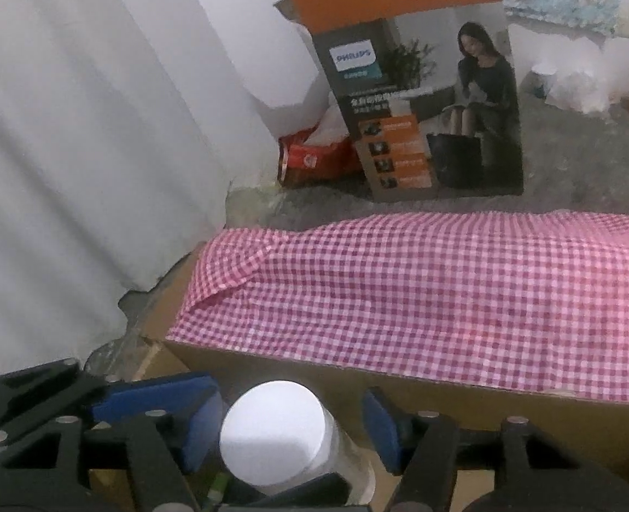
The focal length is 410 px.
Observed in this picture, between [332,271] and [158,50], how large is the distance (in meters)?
1.12

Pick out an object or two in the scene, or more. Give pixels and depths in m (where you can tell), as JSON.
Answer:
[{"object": "white curtain", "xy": [23, 143], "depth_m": 0.816}, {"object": "white-capped jar", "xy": [277, 439], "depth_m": 0.160}, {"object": "open cardboard box", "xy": [542, 423]}]

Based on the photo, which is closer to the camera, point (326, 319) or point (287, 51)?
point (326, 319)

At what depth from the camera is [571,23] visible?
1033 mm

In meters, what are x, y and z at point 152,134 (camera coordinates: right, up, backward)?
(-0.478, 0.373, -1.117)

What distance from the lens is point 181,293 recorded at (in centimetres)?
88.8

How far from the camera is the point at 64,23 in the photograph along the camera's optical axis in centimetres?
82.2

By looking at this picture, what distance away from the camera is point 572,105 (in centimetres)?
114.4

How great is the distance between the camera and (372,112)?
934 millimetres

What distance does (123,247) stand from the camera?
3.689 ft

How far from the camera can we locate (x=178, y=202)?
48.53 inches

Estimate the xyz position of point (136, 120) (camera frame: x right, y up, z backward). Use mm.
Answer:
(-513, 408, -1071)

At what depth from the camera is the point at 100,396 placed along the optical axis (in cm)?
14.4

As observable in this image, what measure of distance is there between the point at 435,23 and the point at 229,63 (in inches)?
24.37

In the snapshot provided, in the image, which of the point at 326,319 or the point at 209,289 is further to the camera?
the point at 209,289

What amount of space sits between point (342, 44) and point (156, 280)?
89.5 centimetres

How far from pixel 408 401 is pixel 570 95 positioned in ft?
4.79

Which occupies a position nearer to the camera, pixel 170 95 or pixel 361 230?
pixel 361 230
